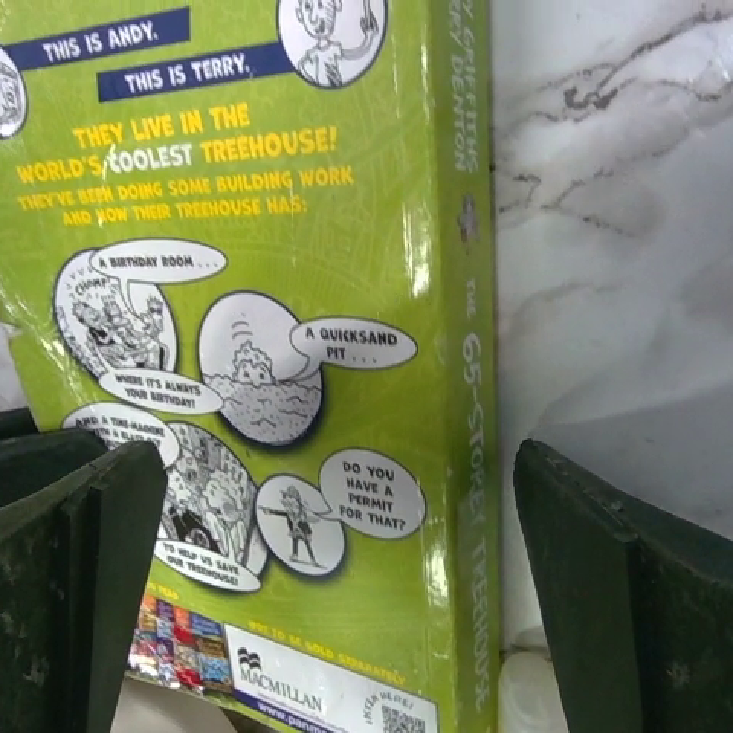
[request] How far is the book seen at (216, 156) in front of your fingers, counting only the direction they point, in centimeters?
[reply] 4
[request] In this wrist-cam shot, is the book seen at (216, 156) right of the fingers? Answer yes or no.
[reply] no
